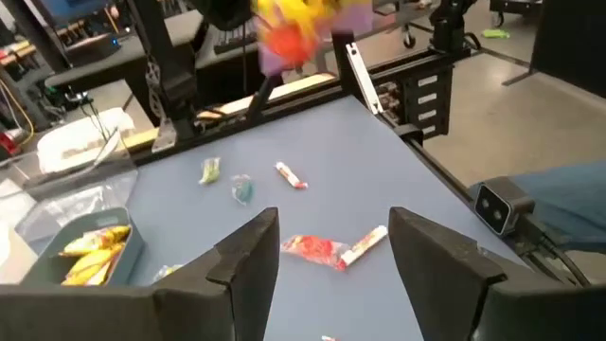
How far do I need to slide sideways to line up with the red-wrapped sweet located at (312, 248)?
0.2 centimetres to the left.
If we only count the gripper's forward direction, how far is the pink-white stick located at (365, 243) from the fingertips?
Around 19.9 centimetres.
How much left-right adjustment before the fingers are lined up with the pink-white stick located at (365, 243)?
5.6 centimetres to the right.
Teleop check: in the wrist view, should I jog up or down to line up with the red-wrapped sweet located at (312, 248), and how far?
14.9 centimetres down.
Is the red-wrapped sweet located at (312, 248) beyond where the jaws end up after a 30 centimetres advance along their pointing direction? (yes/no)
No.
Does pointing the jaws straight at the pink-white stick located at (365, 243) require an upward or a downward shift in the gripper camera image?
Down.
